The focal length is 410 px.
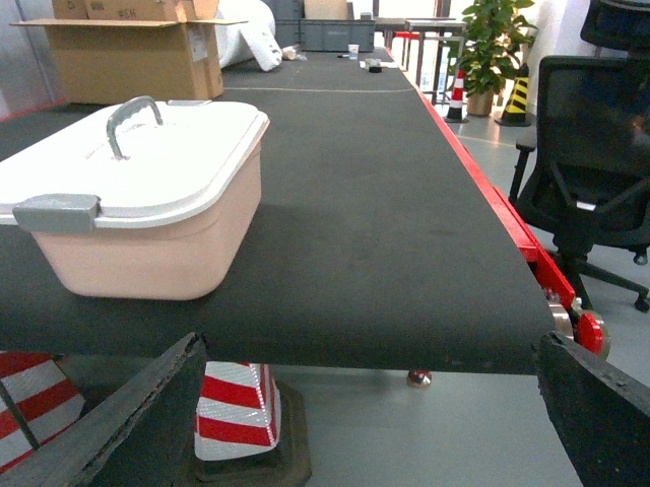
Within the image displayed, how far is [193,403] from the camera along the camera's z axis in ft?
0.308

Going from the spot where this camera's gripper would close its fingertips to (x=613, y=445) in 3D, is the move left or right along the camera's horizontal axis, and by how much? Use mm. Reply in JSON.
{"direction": "right", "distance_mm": 43}

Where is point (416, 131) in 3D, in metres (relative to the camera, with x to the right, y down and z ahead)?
(0.228, -0.326, 1.093)

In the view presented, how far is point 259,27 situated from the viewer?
2.032 m

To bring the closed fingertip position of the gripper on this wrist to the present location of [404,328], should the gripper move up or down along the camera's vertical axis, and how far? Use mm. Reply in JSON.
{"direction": "down", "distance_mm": 63}

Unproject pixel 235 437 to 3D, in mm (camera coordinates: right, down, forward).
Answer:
(-243, 466, 1016)

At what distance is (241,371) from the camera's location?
93.4cm

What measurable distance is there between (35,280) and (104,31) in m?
1.063

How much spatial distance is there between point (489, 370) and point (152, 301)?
15.65 inches

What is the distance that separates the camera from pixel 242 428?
1.007 metres

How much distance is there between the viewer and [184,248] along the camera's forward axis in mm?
416

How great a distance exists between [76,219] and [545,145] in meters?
1.491

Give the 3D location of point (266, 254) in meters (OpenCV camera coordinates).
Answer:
(-0.090, 0.003, 0.562)

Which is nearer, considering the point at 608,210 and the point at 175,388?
the point at 175,388

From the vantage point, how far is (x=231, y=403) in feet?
3.183

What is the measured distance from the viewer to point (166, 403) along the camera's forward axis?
8.2 centimetres

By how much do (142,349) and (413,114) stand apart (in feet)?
3.543

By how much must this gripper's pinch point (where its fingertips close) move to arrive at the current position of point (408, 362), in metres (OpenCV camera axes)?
(0.078, 0.102, 0.360)

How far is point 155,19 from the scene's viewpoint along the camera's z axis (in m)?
1.231

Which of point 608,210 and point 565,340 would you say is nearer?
point 565,340

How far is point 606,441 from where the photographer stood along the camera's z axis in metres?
0.077

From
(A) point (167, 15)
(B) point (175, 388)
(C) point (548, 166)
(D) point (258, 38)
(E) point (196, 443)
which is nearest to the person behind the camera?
(B) point (175, 388)

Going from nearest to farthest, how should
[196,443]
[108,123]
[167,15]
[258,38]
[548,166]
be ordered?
[108,123], [196,443], [167,15], [548,166], [258,38]

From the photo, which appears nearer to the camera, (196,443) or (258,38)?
(196,443)

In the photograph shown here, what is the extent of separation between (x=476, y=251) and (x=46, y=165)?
52.7cm

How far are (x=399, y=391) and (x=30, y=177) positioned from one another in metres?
1.216

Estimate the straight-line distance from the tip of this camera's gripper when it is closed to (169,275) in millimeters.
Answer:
379
